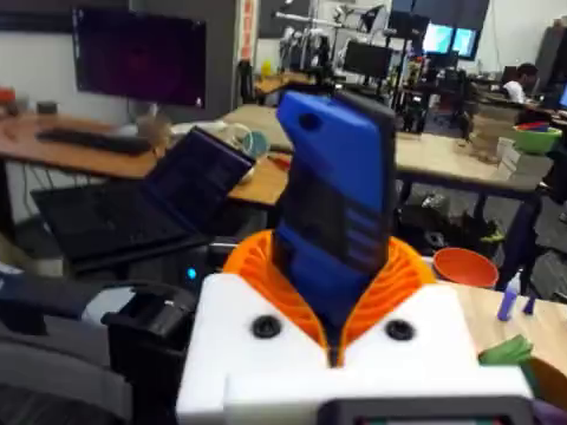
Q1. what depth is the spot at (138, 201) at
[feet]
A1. around 3.3 ft

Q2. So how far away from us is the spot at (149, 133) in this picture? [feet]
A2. around 6.0 ft

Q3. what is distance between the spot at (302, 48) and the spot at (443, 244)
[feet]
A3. around 9.0 ft

